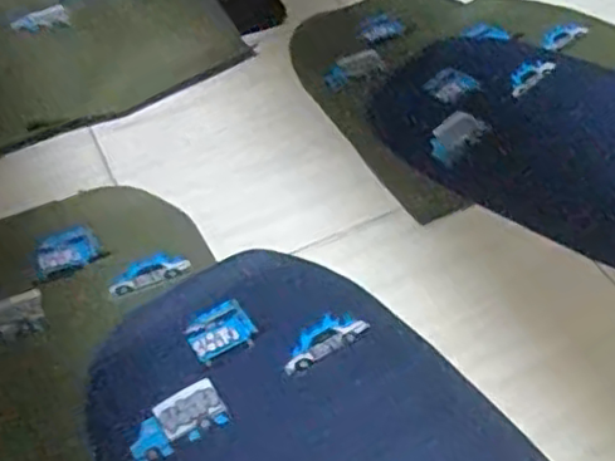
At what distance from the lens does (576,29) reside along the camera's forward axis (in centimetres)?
107.3

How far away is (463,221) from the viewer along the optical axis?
2.774 feet

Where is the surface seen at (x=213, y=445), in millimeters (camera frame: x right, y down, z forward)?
(-82, 189, 704)

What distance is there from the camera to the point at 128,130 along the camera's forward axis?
3.343ft

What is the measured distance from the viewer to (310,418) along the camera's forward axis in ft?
2.34

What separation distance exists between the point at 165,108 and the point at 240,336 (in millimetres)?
389

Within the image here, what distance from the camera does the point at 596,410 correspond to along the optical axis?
0.68 metres

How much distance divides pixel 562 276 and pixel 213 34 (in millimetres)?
796

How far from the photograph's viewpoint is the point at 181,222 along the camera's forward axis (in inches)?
34.68

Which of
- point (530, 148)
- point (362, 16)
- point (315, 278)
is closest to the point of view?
point (315, 278)

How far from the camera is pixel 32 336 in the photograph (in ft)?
2.73

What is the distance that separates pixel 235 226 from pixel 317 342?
19.5cm

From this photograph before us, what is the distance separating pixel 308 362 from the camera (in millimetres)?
743

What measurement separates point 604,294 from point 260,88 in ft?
1.71

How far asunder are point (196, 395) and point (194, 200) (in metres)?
0.26

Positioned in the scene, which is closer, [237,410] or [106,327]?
[237,410]

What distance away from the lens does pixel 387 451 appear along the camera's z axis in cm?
69.8

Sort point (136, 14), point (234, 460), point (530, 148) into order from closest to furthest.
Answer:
point (234, 460)
point (530, 148)
point (136, 14)

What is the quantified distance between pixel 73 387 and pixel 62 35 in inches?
28.24

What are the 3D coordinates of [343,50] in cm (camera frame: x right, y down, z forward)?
(5.0, -24.7, 109.2)

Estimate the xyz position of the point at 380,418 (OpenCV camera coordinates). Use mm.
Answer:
(66, 170, 712)

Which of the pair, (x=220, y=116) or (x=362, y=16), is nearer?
(x=220, y=116)

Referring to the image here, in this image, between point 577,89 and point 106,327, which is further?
point 577,89
